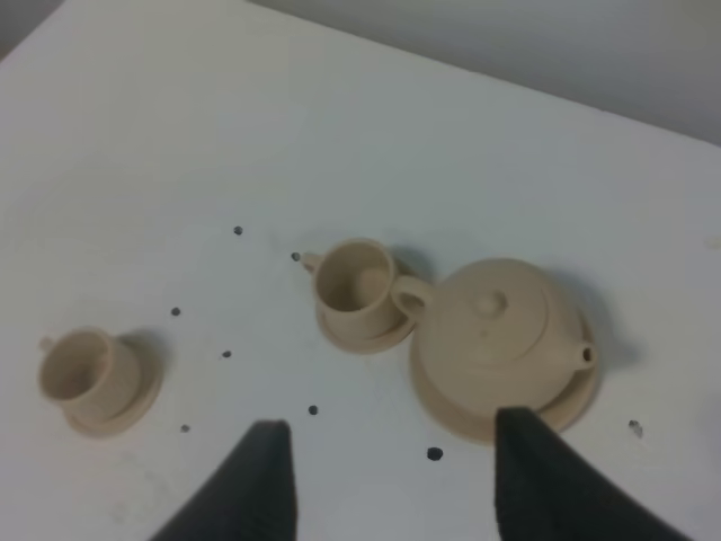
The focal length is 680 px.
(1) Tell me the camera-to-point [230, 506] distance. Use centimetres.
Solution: about 8.8 cm
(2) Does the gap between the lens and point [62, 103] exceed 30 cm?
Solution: yes
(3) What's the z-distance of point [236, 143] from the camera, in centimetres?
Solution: about 56.3 cm
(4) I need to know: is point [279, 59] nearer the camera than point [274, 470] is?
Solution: no
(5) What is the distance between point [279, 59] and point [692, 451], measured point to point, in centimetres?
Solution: about 44.0 cm
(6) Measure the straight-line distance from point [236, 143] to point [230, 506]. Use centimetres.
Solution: about 50.2 cm
